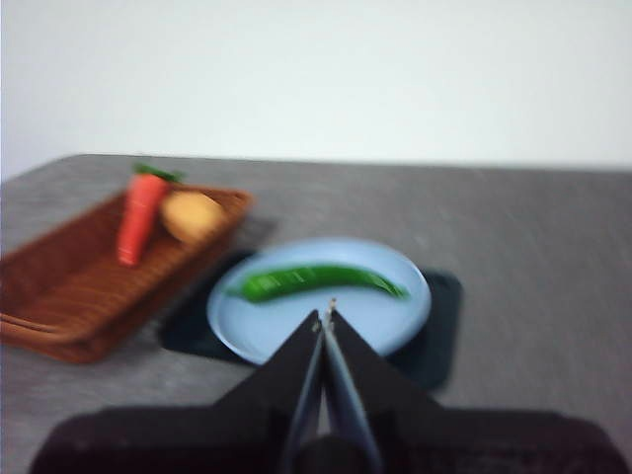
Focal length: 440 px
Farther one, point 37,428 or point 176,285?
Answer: point 176,285
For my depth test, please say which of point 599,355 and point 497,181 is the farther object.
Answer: point 497,181
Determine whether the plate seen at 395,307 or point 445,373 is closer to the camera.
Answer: point 445,373
